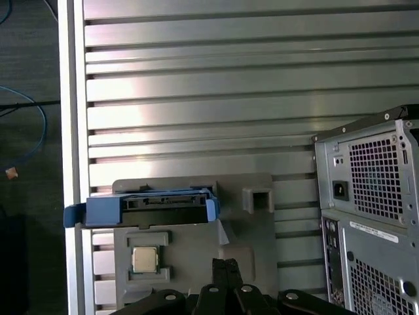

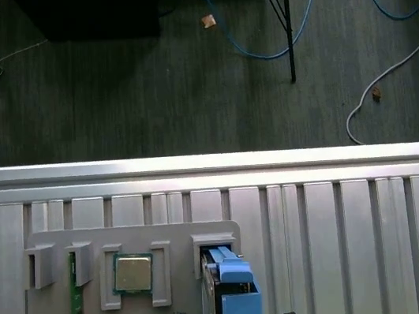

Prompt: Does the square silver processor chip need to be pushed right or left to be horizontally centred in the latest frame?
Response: right

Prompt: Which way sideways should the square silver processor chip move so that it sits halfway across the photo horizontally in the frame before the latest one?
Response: right

